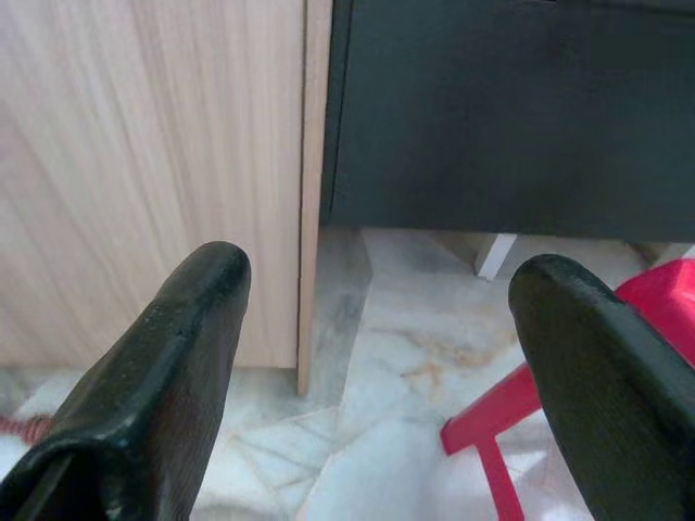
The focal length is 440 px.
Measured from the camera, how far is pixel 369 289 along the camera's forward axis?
880 millimetres

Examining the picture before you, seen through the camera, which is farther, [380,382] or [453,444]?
[380,382]

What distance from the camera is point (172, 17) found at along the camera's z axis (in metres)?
0.279

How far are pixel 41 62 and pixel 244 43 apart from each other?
13.8 centimetres

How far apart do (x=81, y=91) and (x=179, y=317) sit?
32.2 cm

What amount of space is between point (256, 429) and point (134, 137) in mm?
485

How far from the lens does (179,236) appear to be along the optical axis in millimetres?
429

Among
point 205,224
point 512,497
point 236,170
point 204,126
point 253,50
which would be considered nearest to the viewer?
point 253,50

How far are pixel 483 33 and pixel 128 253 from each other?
43.1 cm

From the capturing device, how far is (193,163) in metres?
0.365

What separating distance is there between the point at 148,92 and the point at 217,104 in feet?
0.159

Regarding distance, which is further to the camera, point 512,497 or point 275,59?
point 512,497

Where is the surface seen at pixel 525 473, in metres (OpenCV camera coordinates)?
(0.266, 0.324, 0.672)

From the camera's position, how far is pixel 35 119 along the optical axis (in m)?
0.329

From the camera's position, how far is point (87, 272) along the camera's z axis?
46.4 centimetres

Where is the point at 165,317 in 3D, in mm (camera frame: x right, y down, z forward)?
(-29, 9, 69)

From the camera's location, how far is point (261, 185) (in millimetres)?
386

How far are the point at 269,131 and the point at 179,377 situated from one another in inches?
12.19

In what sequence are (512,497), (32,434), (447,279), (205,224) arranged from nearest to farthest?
(205,224), (512,497), (32,434), (447,279)

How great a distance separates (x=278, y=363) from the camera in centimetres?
63.6

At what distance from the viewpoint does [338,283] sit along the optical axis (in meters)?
0.879

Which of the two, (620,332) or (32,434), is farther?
(32,434)

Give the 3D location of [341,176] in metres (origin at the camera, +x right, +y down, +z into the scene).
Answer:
(-0.013, -0.114, 0.590)
